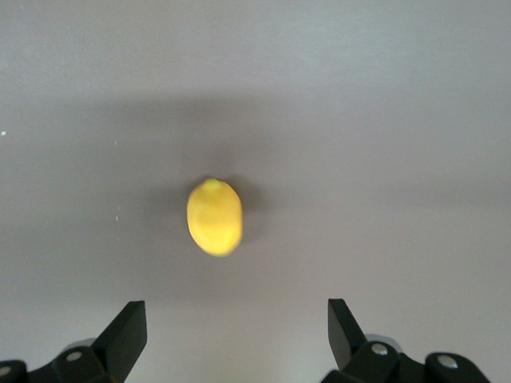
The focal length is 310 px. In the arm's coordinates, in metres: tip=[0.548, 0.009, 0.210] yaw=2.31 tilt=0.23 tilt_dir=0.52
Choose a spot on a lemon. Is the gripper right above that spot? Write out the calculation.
Lemon: at (213, 207)
Spot straight below the gripper: (255, 182)
Error right in the image ≈ -0.043 m
Error up in the image ≈ -0.014 m
Image right, in the arm's axes = (cos(yaw), sin(yaw)) = (cos(2.31), sin(2.31)) = (-0.674, 0.739)
Image up, in the arm's axes = (-sin(yaw), cos(yaw)) = (-0.739, -0.674)
Move = error right · image right + error up · image up = -0.043 · (-0.674, 0.739) + (-0.014) · (-0.739, -0.674) = (0.039, -0.022) m
Goal = tip + move = (0.548, 0.009) + (0.039, -0.022) = (0.587, -0.013) m
Length of the move = √(0.039² + (-0.022)²) = 0.045 m
Lined up (within 0.02 m)? 0.045 ≥ 0.02, so no
